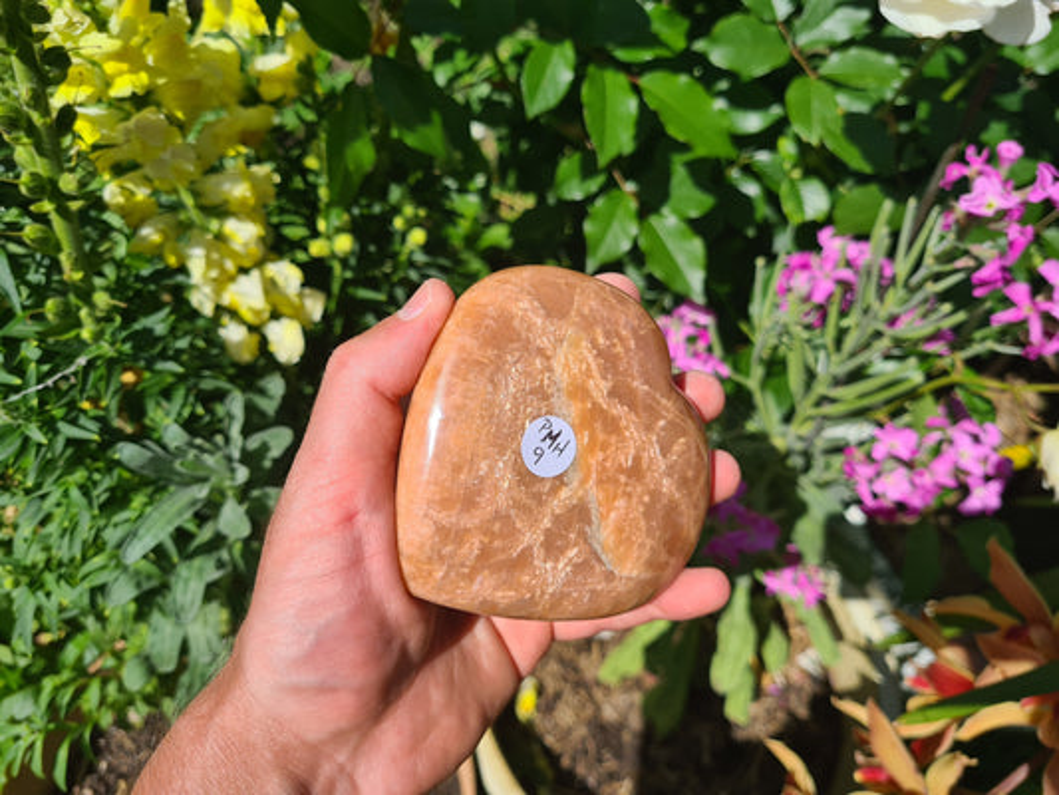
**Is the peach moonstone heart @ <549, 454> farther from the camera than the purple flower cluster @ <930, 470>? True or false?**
False

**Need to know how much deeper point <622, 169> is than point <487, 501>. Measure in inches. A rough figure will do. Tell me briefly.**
4 inches.

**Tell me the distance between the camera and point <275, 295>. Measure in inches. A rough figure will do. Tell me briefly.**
Estimated at 13 inches.

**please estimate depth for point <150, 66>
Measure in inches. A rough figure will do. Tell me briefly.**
Roughly 11 inches.

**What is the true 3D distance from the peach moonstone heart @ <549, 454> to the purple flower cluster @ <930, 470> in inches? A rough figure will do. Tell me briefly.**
Straight line: 7 inches.

